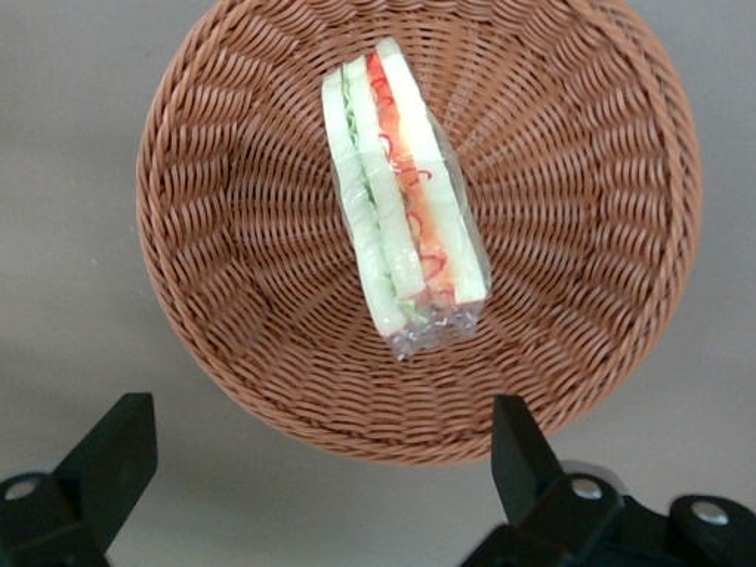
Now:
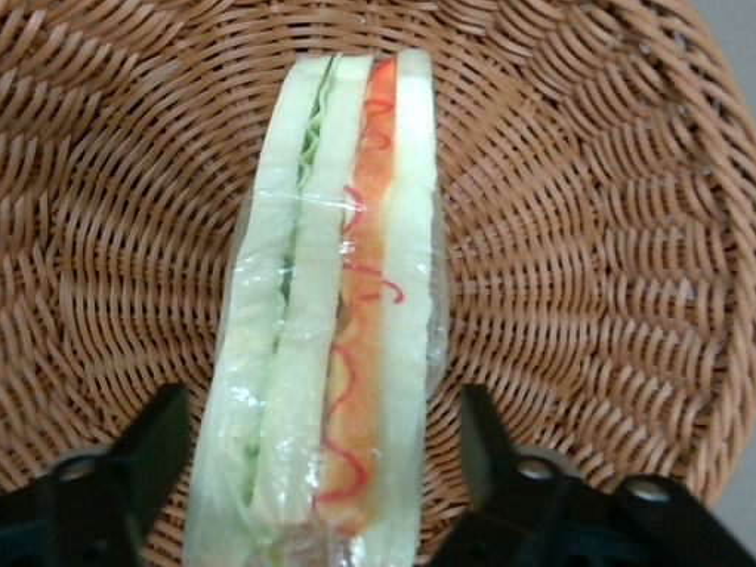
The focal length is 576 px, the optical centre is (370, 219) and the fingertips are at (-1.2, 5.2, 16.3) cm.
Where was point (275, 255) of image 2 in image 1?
[359, 185]
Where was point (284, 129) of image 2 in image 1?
[334, 121]
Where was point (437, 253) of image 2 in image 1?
[443, 145]
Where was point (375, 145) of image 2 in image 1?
[385, 105]
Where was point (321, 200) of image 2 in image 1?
[370, 148]
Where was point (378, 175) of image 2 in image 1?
[392, 120]
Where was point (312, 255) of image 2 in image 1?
[377, 176]
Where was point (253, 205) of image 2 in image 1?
[336, 167]
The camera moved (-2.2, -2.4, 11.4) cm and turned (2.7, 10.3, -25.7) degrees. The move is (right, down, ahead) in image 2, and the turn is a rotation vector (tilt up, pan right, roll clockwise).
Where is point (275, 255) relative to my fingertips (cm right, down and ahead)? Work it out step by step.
In image 1: (359, 185)
Lens distortion: small
Corrected for the turn = (359, 185) rotated by (-2.7, -10.3, 25.7) degrees = (268, 186)
Parallax in y = 186 - 255 = -69 px
Pixels from centre = 186 - 219 = -33 px
Depth = (focal length * move down - pixels from centre * move ahead) / parallax = (576 * (-2.4) - (-33) * 11.4) / (-69) = (-1382.4 - (-376.2)) / (-69) = -1006.2 / (-69) = 14.6 cm
Right of the camera = (x - centre x) * depth / focal length = (275 - 370) * 14.6 / 576 = -2.4 cm
Down from the camera = (y - centre y) * depth / focal length = (255 - 219) * 14.6 / 576 = 0.9 cm
From the fingertips = (right, down, depth) - fingertips = (-2.4, 0.9, 14.6) - (-1.2, 5.2, 16.3) = (-1.2, -4.3, -1.7) cm
Between the fingers? no
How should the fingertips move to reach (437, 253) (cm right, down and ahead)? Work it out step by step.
In image 1: (443, 145)
Lens distortion: small
Corrected for the turn = (443, 145) rotated by (-2.7, -10.3, 25.7) degrees = (361, 188)
Parallax in x = 361 - 437 = -76 px
Pixels from centre = 361 - 370 = -9 px
Depth = (focal length * move right - pixels from centre * move ahead) / parallax = (576 * (-2.2) - (-9) * 11.4) / (-76) = (-1267.2 - (-102.6)) / (-76) = -1164.6 / (-76) = 15.3 cm
Right of the camera = (x - centre x) * depth / focal length = (437 - 370) * 15.3 / 576 = 1.8 cm
Down from the camera = (y - centre y) * depth / focal length = (253 - 219) * 15.3 / 576 = 0.9 cm
From the fingertips = (right, down, depth) - fingertips = (1.8, 0.9, 15.3) - (-1.2, 5.2, 16.3) = (3.0, -4.3, -1.0) cm
Between the fingers? no
